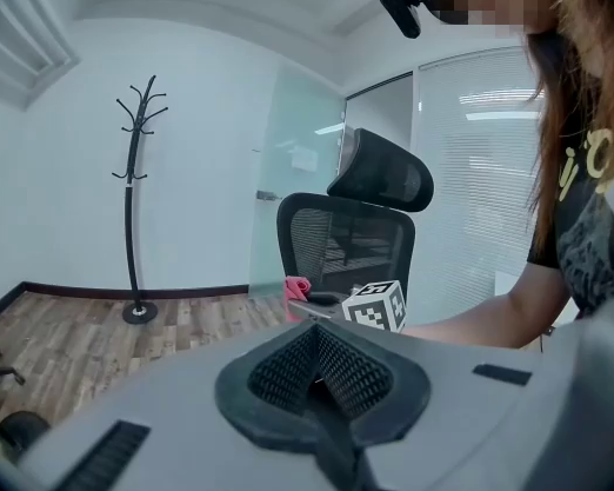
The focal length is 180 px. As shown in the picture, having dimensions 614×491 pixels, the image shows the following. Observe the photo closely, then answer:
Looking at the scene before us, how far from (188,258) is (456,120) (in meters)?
2.38

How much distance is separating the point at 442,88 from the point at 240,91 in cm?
169.1

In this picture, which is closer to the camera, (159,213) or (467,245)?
(467,245)

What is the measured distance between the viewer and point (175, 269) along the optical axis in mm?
1358

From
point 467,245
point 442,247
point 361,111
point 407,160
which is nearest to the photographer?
point 407,160

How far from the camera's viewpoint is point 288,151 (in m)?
1.55

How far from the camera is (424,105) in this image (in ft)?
3.28

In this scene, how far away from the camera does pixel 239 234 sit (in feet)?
5.12

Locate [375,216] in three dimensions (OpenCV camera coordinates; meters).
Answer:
(0.222, -0.093, 0.544)

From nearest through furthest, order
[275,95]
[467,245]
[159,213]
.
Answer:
[467,245], [159,213], [275,95]

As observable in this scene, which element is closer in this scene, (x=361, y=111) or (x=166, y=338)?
(x=166, y=338)

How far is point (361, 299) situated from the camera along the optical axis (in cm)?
24.1

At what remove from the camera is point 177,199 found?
1.22 metres

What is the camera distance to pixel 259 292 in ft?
5.73

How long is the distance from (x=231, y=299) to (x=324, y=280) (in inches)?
56.82

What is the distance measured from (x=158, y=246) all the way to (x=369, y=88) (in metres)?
2.55

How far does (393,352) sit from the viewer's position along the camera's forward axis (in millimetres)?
67

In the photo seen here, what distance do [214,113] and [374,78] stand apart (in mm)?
1611

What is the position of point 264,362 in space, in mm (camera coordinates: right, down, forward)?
(-19, 51, 70)

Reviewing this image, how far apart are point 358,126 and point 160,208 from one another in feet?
6.82

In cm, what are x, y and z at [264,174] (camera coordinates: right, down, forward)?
(-39.3, -63.5, 150.3)

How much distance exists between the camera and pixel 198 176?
1.25 metres

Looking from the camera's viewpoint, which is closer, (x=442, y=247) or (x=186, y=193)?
(x=442, y=247)
